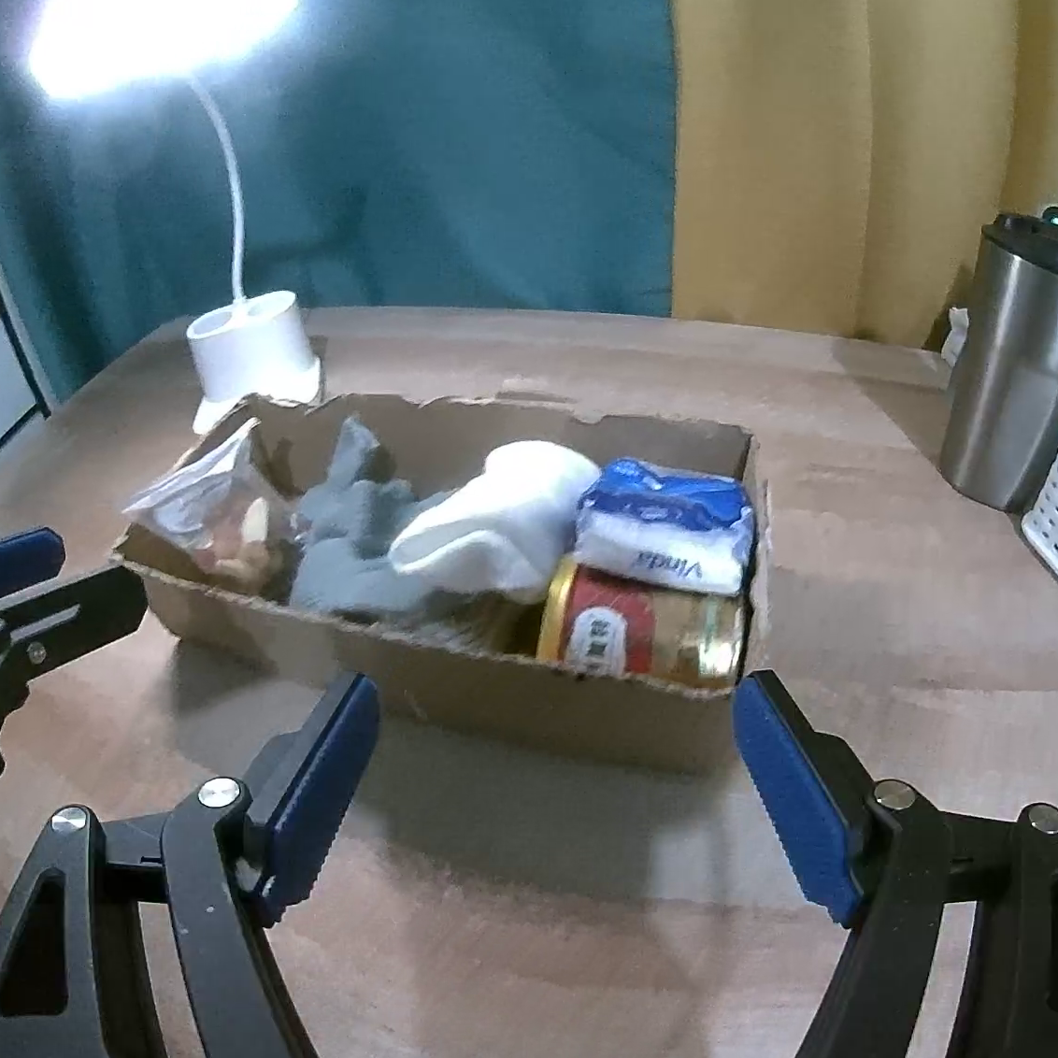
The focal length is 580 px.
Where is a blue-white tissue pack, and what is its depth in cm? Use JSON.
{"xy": [667, 519], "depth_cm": 18.8}
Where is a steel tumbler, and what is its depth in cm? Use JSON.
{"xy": [1022, 360], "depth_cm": 21.9}
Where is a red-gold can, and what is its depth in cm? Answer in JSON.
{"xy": [639, 631], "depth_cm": 17.0}
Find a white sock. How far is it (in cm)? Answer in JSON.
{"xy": [499, 519], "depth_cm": 18.5}
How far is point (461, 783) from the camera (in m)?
0.19
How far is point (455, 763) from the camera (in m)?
0.20
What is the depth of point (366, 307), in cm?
53.5
